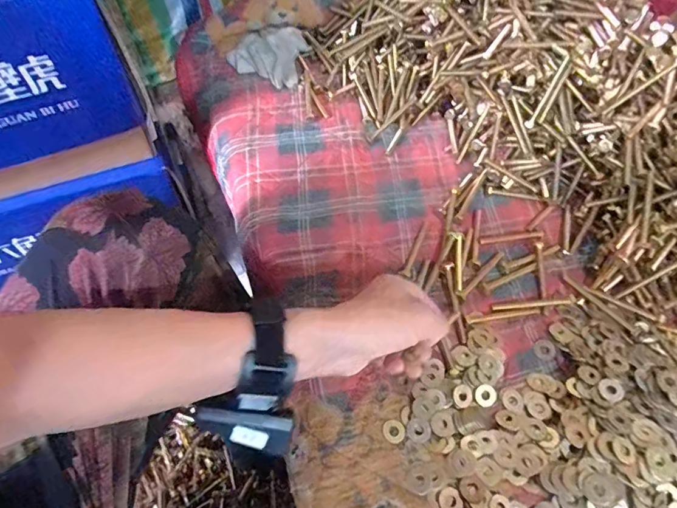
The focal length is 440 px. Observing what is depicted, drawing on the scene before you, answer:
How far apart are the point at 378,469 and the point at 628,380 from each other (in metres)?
0.234

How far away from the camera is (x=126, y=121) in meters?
0.509

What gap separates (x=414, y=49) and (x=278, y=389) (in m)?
0.503

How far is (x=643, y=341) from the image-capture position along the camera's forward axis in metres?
0.425

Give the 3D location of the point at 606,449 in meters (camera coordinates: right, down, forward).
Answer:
(0.207, 0.152, 0.344)

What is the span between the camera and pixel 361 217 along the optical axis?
20.13 inches

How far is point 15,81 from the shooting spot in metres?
0.435

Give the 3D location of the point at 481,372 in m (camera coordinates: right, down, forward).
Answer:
(0.132, 0.109, 0.408)

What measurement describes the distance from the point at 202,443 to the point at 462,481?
0.503 m

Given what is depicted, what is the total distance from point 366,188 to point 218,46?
0.334m

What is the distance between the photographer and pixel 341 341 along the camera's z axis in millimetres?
309

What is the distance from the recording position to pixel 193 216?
713mm

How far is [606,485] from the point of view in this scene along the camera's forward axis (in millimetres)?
331

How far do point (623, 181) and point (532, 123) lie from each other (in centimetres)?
12.4

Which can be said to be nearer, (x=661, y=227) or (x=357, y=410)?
(x=357, y=410)

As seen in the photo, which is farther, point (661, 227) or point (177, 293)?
point (661, 227)

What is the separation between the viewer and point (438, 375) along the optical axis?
0.405 metres

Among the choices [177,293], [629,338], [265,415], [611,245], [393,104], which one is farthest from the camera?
[393,104]

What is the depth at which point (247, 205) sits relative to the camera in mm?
507

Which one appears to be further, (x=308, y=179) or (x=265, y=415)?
(x=308, y=179)

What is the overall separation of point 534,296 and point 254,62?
1.535 ft

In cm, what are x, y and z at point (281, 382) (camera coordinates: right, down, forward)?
(-3.9, 8.7, 30.2)

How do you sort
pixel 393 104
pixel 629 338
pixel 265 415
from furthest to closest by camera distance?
pixel 393 104 > pixel 629 338 > pixel 265 415
